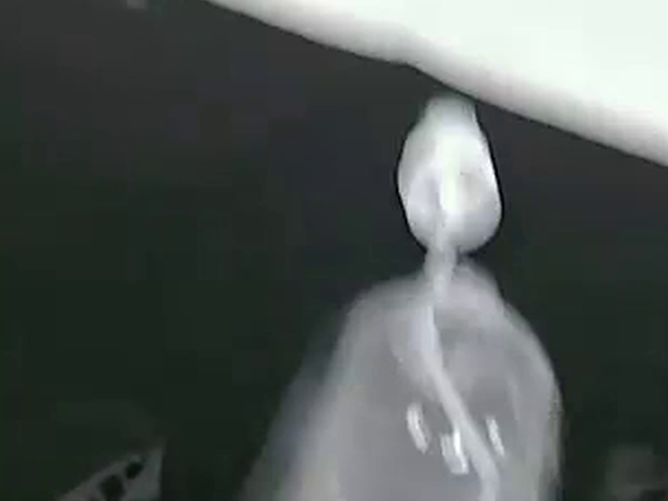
Which has the larger distance to the camera, the surface at (410, 86) or the surface at (114, 136)? Tell me briefly. That would be the surface at (410, 86).
Based on this photo, what's the distance between the surface at (58, 178) and the surface at (248, 112)? Tell me briefly. Close to 68 millimetres.
camera to the surface at (58, 178) distance pls
Tell me briefly. Estimated at 263 millimetres.
Please report the distance between the lens and the surface at (29, 130). Tell me briefly. About 280 millimetres from the camera.
How far from the camera would you say the surface at (248, 112) is? Tell me briefly. Roughly 307 millimetres.
Distance of the surface at (99, 165) from camera < 500 millimetres? yes
